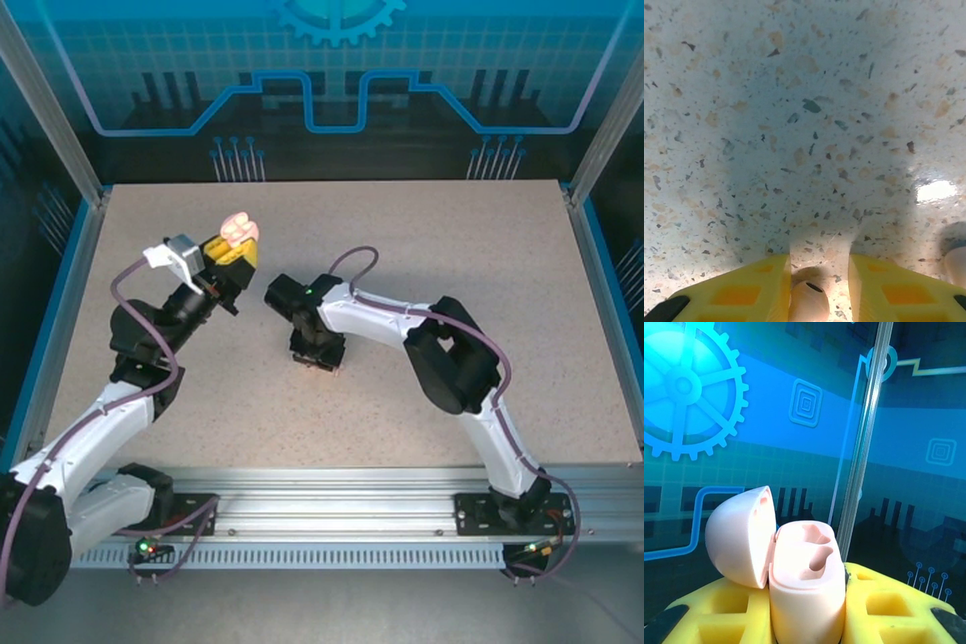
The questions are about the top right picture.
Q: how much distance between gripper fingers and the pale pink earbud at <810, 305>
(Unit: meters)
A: 0.012
